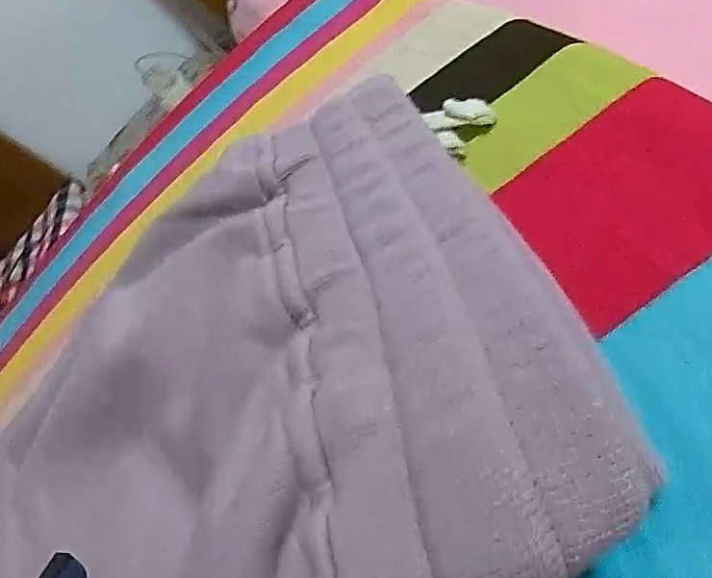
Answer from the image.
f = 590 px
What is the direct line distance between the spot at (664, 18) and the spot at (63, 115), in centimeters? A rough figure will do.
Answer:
153 cm
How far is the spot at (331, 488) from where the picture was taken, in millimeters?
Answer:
104 mm
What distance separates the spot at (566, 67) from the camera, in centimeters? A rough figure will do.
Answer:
20 cm
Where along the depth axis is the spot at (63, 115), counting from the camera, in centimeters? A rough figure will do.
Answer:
145 cm
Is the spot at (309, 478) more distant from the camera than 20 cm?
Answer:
no
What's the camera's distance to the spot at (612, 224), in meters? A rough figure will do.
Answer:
0.15 m
